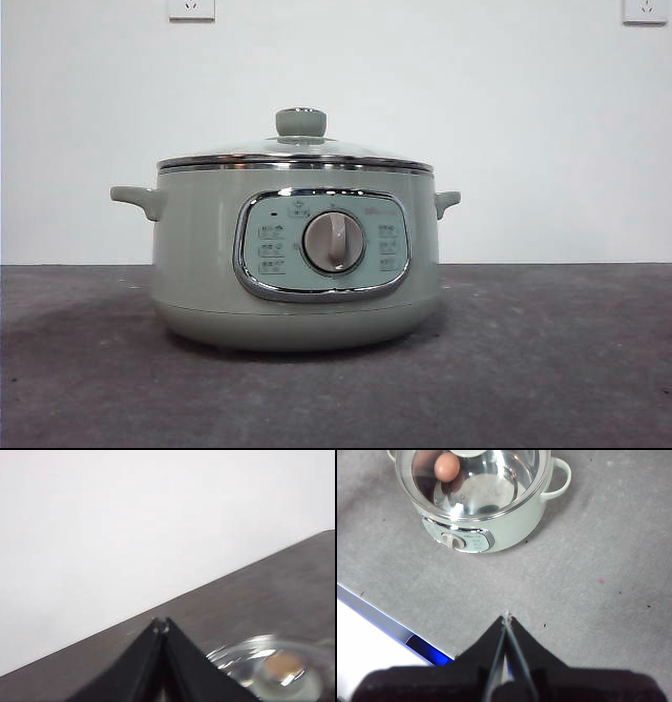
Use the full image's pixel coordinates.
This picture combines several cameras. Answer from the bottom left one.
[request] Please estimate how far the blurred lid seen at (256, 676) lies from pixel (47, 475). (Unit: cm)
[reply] 49.7 cm
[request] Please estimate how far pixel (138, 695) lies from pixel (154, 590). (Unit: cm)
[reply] 80.7 cm
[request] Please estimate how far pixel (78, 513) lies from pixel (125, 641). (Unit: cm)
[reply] 28.0 cm
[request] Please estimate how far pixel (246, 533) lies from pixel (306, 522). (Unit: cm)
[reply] 22.7 cm
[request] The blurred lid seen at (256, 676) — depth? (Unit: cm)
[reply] 40.2 cm
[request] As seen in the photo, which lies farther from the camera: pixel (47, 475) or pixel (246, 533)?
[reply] pixel (246, 533)
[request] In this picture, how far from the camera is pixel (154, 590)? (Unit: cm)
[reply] 89.2 cm
